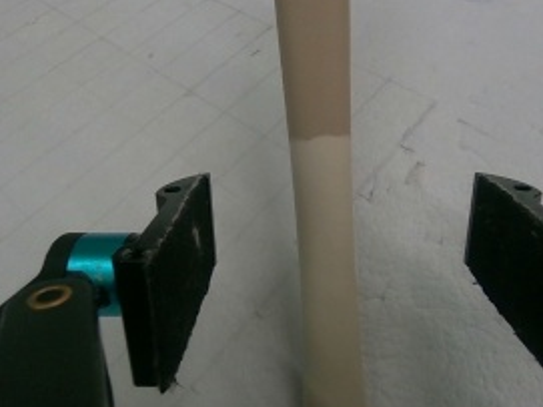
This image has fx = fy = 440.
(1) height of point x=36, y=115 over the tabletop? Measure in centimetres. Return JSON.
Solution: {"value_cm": 0.0}
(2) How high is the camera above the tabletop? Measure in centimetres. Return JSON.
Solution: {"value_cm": 11.4}
